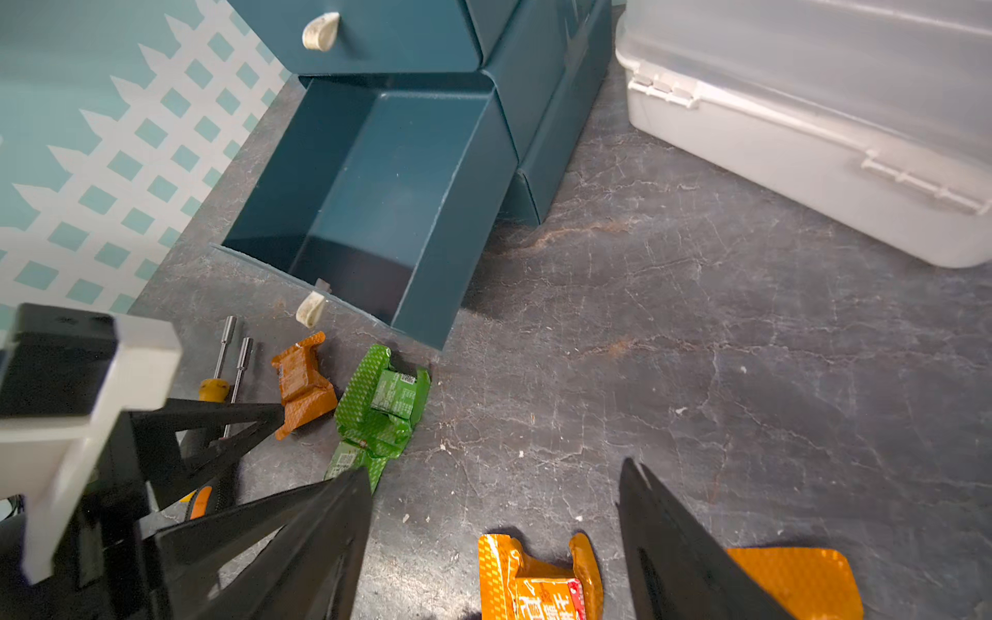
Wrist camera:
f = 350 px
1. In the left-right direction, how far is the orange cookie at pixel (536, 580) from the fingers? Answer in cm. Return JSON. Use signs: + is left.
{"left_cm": -2.8}
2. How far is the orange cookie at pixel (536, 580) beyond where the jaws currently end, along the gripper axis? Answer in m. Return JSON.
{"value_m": 0.054}
